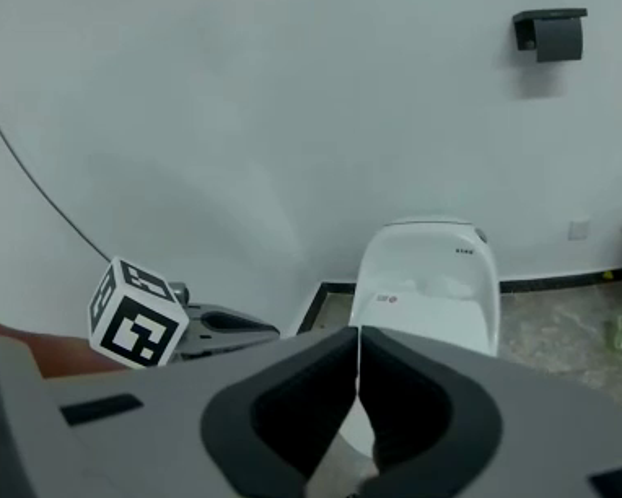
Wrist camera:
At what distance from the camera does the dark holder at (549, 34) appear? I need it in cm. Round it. 26 centimetres
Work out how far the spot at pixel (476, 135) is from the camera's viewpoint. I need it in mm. 582 millimetres
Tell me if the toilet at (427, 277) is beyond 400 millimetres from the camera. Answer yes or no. Yes
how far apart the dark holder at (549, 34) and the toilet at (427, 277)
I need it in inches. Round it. 28 inches
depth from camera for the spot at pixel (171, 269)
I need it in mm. 763 millimetres
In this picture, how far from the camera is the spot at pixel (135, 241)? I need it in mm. 670 millimetres
